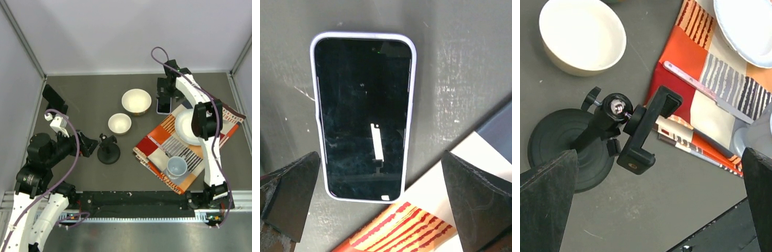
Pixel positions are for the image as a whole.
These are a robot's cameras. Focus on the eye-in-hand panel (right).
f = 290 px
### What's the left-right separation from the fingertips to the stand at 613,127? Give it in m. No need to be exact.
Roughly 0.04 meters left.

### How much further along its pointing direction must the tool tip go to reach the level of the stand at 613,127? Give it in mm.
Roughly 71 millimeters ahead of the tips.

